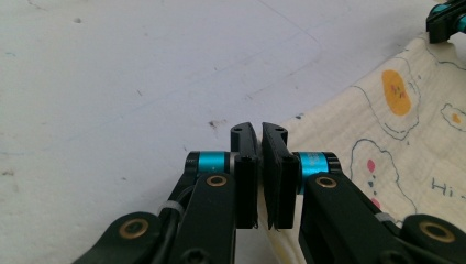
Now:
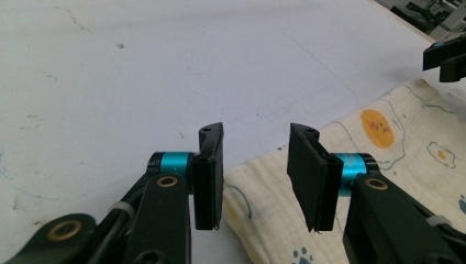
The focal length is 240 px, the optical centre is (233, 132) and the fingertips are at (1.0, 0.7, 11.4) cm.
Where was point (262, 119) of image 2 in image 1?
[220, 72]
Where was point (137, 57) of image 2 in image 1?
[95, 29]
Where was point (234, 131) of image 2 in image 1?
[192, 85]
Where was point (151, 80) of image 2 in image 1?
[109, 49]
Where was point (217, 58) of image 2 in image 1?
[175, 23]
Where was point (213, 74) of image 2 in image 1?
[171, 37]
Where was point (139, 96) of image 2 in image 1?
[98, 63]
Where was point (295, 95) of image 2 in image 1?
[255, 48]
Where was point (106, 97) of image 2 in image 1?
[65, 67]
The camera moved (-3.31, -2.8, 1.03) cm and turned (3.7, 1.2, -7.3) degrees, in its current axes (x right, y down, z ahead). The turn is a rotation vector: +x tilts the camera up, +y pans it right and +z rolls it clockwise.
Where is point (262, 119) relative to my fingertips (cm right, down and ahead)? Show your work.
In image 1: (220, 72)
Lens distortion: small
Without the rotation = (220, 72) rotated by (-3.7, -1.2, 7.3) degrees = (222, 87)
Shift in x = 222 - 262 = -40 px
Pixels from centre = 222 - 233 = -11 px
Depth = (focal length · move right - pixels from centre · move ahead) / shift = (240 · (-3.31) - (-11) · 1.03) / (-40) = (-794.4 - (-11.33)) / (-40) = -783.07 / (-40) = 19.6 cm
Right of the camera = (x - centre x) · depth / focal length = (262 - 233) · 19.6 / 240 = 2.4 cm
Down from the camera = (y - centre y) · depth / focal length = (119 - 132) · 19.6 / 240 = -1.1 cm
Offset = (right, down, depth) - fingertips = (2.4, -1.1, 19.6) - (1.0, 0.7, 11.4) = (1.4, -1.8, 8.2) cm
Between the fingers? no
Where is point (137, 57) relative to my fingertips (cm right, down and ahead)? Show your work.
In image 1: (95, 29)
Lens distortion: small
Without the rotation = (95, 29) rotated by (-3.7, -1.2, 7.3) degrees = (105, 29)
Shift in x = 105 - 137 = -32 px
Pixels from centre = 105 - 233 = -128 px
Depth = (focal length · move right - pixels from centre · move ahead) / shift = (240 · (-3.31) - (-128) · 1.03) / (-32) = (-794.4 - (-131.84)) / (-32) = -662.56 / (-32) = 20.7 cm
Right of the camera = (x - centre x) · depth / focal length = (137 - 233) · 20.7 / 240 = -8.3 cm
Down from the camera = (y - centre y) · depth / focal length = (57 - 132) · 20.7 / 240 = -6.5 cm
Offset = (right, down, depth) - fingertips = (-8.3, -6.5, 20.7) - (1.0, 0.7, 11.4) = (-9.3, -7.2, 9.3) cm
Between the fingers? no
